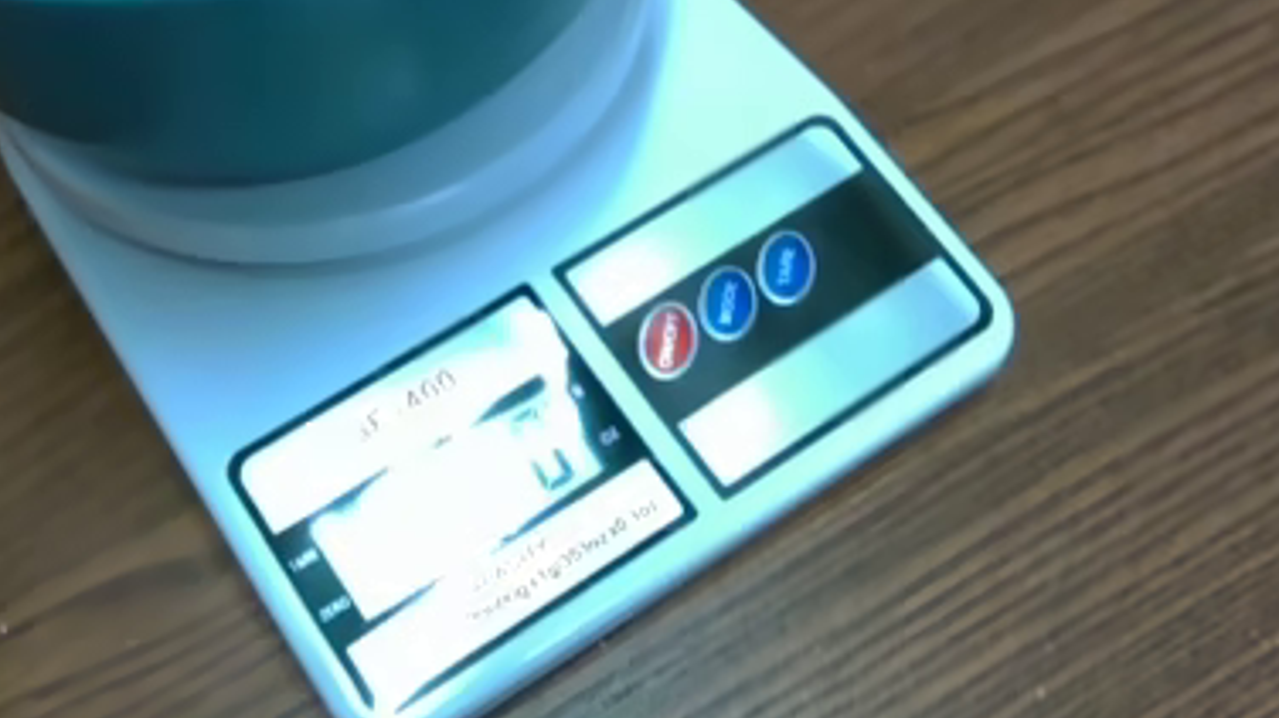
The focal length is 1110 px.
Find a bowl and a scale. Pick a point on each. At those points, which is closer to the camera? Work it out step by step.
Bowl: at (260, 76), depth ≈ 15.9 cm
Scale: at (518, 355), depth ≈ 21.0 cm
Compare the depths: 15.9 < 21.0
Closer to the camera: bowl
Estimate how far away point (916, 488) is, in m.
0.217
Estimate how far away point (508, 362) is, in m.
0.210
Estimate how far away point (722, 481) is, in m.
0.204
